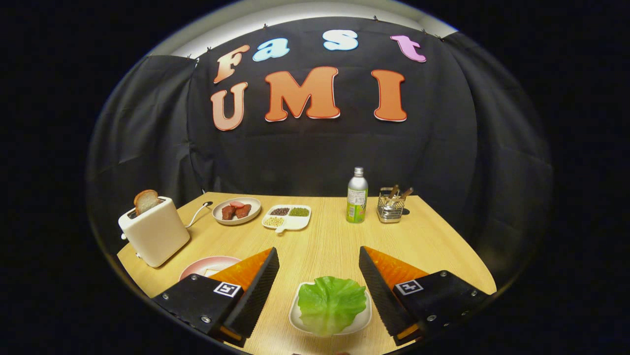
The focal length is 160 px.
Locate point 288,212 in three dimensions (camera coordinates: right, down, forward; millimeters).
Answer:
(-111, 116, 551)

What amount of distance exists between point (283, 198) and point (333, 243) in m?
0.387

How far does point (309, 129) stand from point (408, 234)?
2.128 ft

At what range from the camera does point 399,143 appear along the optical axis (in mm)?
674

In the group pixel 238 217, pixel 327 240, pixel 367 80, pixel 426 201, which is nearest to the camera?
pixel 327 240

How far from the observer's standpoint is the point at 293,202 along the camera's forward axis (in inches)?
26.12

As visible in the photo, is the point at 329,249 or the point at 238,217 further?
the point at 238,217

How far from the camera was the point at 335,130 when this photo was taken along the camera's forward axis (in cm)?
71.0

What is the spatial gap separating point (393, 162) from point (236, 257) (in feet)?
2.487

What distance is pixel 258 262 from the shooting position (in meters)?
0.110

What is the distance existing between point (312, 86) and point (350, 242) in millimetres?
771

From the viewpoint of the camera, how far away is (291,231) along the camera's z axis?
18.38 inches

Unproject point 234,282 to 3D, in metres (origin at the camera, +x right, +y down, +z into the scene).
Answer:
(-0.057, 0.074, 0.076)

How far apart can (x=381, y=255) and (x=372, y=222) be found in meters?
0.400

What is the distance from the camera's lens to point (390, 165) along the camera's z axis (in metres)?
0.719

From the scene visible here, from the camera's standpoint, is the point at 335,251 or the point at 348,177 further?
the point at 348,177

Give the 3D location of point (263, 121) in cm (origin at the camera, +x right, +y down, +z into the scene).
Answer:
(-29.8, -37.5, 75.6)

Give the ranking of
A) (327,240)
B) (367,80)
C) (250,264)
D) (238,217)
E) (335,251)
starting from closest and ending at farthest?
(250,264) < (335,251) < (327,240) < (238,217) < (367,80)

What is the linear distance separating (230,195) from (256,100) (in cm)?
60.0

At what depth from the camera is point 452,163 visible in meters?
0.630

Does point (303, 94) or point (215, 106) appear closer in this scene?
point (303, 94)

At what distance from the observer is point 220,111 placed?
77.8cm

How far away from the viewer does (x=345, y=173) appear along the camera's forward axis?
76.8 centimetres
